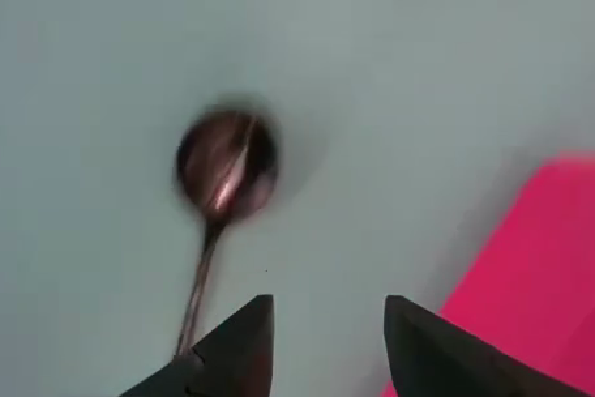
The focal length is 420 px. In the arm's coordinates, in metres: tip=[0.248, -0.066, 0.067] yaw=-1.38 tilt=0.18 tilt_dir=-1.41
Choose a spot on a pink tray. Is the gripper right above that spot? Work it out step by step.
Pink tray: pixel (577, 261)
Going straight down, the gripper lands at: (284, 222)
Error right in the picture ≈ 0.104 m
Error up in the picture ≈ -0.007 m
Picture right, in the arm's axes = (cos(yaw), sin(yaw)) = (cos(-1.38), sin(-1.38)) = (0.190, -0.982)
Picture up, in the arm's axes = (-sin(yaw), cos(yaw)) = (0.982, 0.190)
Move = error right × picture right + error up × picture up = 0.104 × (0.190, -0.982) + (-0.007) × (0.982, 0.190) = (0.013, -0.103) m
New position = tip + move = (0.248, -0.066) + (0.013, -0.103) = (0.261, -0.169) m
Distance to move = √(0.013² + (-0.103)²) = 0.104 m
Lined up (within 0.02 m)? 0.104 ≥ 0.02, so no
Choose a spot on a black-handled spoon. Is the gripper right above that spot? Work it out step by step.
Black-handled spoon: pixel (223, 159)
Going straight down, the gripper lands at: (284, 222)
Error right in the picture ≈ -0.024 m
Error up in the picture ≈ 0.029 m
Picture right, in the arm's axes = (cos(yaw), sin(yaw)) = (cos(-1.38), sin(-1.38)) = (0.190, -0.982)
Picture up, in the arm's axes = (-sin(yaw), cos(yaw)) = (0.982, 0.190)
Move = error right × picture right + error up × picture up = -0.024 × (0.190, -0.982) + 0.029 × (0.982, 0.190) = (0.024, 0.029) m
New position = tip + move = (0.248, -0.066) + (0.024, 0.029) = (0.272, -0.037) m
Distance to move = √(0.024² + 0.029²) = 0.038 m
Lined up (within 0.02 m)? 0.038 ≥ 0.02, so no
